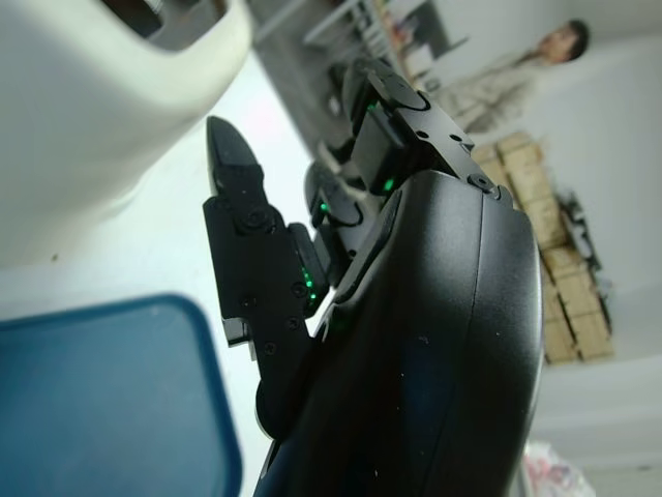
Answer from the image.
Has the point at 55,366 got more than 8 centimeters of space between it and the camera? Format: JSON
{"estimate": true}
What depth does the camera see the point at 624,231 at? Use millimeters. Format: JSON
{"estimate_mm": 2687}
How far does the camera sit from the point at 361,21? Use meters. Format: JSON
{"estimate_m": 3.197}
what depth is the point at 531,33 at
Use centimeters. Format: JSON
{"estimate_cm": 283.1}
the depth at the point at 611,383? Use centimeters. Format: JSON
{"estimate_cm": 281.5}
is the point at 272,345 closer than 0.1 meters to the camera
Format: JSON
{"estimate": true}
